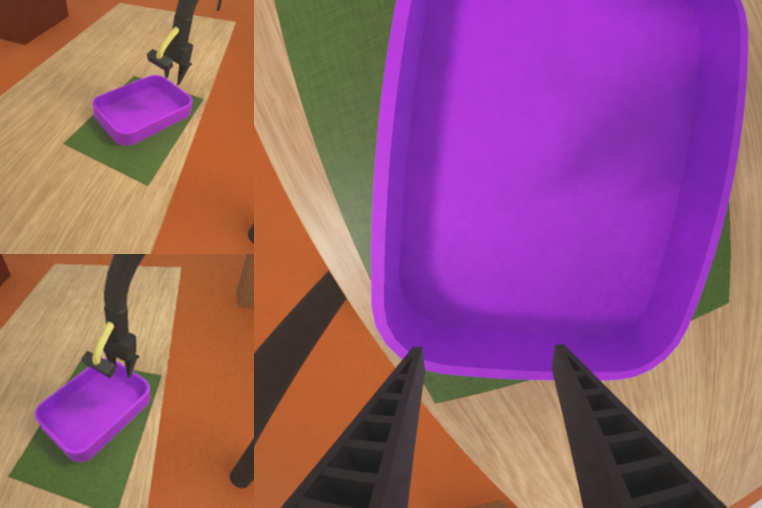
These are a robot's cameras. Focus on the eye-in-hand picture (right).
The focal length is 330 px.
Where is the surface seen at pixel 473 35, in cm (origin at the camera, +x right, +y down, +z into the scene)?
(-1.6, -11.7, 15.1)

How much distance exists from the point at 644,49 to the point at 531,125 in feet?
0.29

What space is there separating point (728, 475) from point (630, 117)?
0.56 metres

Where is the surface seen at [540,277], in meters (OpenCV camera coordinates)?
(0.020, 0.014, 0.203)

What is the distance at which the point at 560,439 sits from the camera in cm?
26.6

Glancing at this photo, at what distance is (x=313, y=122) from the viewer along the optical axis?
15.7cm

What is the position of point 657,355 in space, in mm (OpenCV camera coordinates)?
(94, 63, 187)

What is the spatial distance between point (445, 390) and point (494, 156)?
17.0cm

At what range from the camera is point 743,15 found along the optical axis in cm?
12.0

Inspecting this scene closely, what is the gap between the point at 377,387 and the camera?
105.7cm

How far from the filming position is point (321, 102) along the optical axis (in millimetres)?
154

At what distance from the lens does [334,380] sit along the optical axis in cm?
103.1

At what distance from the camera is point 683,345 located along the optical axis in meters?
0.24

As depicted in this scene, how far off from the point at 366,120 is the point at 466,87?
0.191 ft

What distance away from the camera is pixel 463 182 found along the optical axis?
0.18 metres

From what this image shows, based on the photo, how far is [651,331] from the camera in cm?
20.4

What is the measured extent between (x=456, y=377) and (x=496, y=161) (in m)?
0.15

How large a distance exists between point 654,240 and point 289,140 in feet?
0.78
